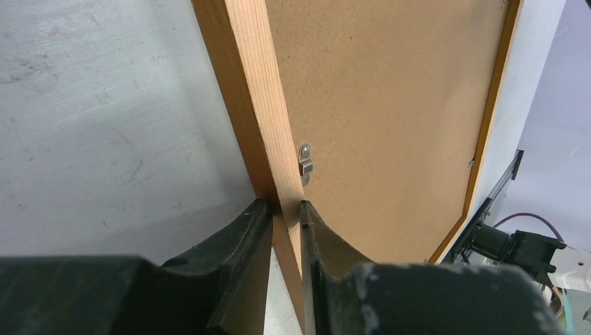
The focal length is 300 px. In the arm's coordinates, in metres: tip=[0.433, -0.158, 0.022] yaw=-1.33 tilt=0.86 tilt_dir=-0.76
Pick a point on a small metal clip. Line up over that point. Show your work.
Small metal clip: at (306, 165)
Where the gripper would land: (283, 205)
Gap right in the picture: about 0.023 m
Gap up in the picture: about 0.012 m
Picture right, in the arm's axes = (cos(yaw), sin(yaw)) = (cos(-1.33), sin(-1.33)) = (0.238, -0.971)
Picture up, in the arm's axes = (-sin(yaw), cos(yaw)) = (0.971, 0.238)
Move = gap right * picture right + gap up * picture up = 0.023 * (0.238, -0.971) + 0.012 * (0.971, 0.238) = (0.017, -0.019) m
Target = tip + move = (0.433, -0.158) + (0.017, -0.019) = (0.450, -0.177) m
Distance to move = sqrt(0.017^2 + (-0.019)^2) = 0.025 m
Lined up before the move (within 0.02 m)? 0.025 >= 0.02, so no
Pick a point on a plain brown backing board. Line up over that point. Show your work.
Plain brown backing board: at (387, 62)
Where the gripper would land: (283, 205)
Gap right in the picture: about 0.097 m
Gap up in the picture: about 0.059 m
Picture right, in the arm's axes = (cos(yaw), sin(yaw)) = (cos(-1.33), sin(-1.33)) = (0.238, -0.971)
Picture up, in the arm's axes = (-sin(yaw), cos(yaw)) = (0.971, 0.238)
Move = gap right * picture right + gap up * picture up = 0.097 * (0.238, -0.971) + 0.059 * (0.971, 0.238) = (0.080, -0.080) m
Target = tip + move = (0.433, -0.158) + (0.080, -0.080) = (0.513, -0.238) m
Distance to move = sqrt(0.080^2 + (-0.080)^2) = 0.113 m
Lined up before the move (within 0.02 m)? 0.113 >= 0.02, so no
